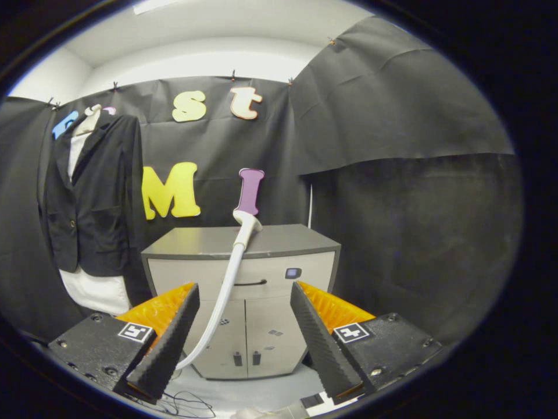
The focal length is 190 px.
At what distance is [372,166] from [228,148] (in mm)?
711

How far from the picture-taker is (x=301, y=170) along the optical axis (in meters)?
0.943

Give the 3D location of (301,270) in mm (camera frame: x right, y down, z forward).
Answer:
(64, 179, 461)

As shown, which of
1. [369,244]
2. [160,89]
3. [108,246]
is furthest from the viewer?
[160,89]

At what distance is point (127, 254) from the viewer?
0.412m

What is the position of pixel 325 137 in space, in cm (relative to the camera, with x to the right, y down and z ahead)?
(20.6, -34.7, 72.3)

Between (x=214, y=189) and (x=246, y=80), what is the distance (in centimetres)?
83.4

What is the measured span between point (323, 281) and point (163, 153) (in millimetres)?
976

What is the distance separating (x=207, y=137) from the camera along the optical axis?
0.877 meters

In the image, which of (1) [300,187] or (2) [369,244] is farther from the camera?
(1) [300,187]

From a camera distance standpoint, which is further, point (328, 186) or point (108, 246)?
point (328, 186)

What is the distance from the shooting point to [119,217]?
1.332 ft

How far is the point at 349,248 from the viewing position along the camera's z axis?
2.296ft

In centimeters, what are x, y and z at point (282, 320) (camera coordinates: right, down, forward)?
(2.7, 38.8, 47.7)

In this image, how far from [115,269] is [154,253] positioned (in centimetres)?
19.7

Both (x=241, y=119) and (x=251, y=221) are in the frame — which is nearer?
(x=251, y=221)

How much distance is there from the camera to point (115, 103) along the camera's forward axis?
63.9 centimetres

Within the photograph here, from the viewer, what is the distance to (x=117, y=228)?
398 millimetres

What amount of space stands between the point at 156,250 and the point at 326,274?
46.0 cm

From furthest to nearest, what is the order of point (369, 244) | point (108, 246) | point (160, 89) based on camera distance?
point (160, 89) → point (369, 244) → point (108, 246)

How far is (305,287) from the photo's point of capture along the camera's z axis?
0.134m

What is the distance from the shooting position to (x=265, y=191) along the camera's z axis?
100.7 cm

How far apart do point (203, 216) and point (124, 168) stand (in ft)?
1.741
